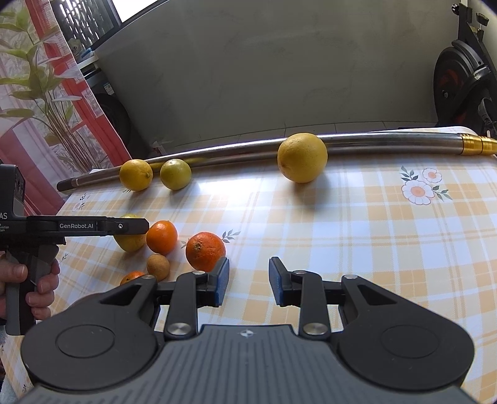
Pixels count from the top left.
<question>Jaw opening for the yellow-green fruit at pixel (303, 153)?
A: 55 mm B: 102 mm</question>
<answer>A: 55 mm</answer>
